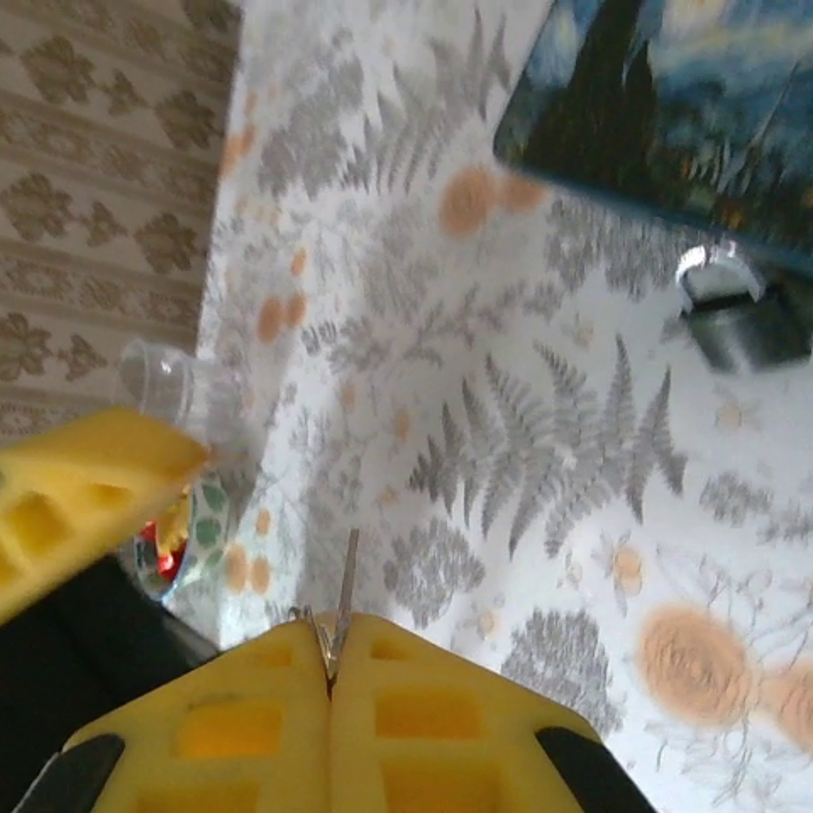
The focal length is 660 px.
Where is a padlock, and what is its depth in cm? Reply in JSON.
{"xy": [746, 331], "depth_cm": 21.5}
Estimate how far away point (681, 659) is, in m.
0.241
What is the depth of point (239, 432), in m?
0.559
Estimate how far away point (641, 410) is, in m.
0.267
